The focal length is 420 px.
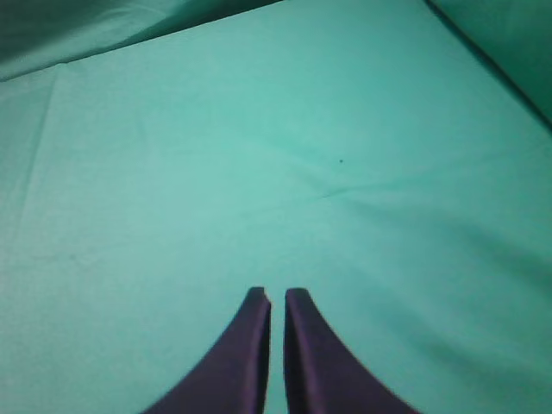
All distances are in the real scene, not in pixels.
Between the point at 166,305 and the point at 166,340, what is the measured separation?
0.031 m

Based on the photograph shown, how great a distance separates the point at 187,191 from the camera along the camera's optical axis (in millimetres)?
449

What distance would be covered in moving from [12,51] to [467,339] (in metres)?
0.741

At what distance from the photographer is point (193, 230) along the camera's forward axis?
0.417 meters

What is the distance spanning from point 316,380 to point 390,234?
1.018 feet

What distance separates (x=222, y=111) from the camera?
512 mm

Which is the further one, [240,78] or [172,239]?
[240,78]

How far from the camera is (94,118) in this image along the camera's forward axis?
0.560 m

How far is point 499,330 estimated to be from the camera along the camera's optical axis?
30.6 centimetres

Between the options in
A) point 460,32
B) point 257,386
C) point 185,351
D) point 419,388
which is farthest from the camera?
point 460,32

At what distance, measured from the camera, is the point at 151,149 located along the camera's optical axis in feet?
1.642

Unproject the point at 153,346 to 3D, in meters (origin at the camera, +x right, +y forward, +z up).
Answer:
(-0.104, 0.357, -0.130)

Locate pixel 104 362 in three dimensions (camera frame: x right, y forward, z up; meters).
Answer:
(-0.145, 0.358, -0.144)

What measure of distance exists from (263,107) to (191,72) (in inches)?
5.44

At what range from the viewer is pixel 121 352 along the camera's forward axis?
36.1 centimetres

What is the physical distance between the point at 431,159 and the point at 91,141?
0.402 m

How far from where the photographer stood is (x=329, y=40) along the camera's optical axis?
54.4 cm

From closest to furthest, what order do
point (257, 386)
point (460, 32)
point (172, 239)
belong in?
point (257, 386) < point (172, 239) < point (460, 32)

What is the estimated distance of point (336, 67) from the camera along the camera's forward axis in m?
0.511

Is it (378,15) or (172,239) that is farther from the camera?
(378,15)

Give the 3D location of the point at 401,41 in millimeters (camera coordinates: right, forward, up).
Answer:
(148, 511, 179)

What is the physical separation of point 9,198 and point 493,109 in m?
0.546

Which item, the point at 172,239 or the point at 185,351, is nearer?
the point at 185,351
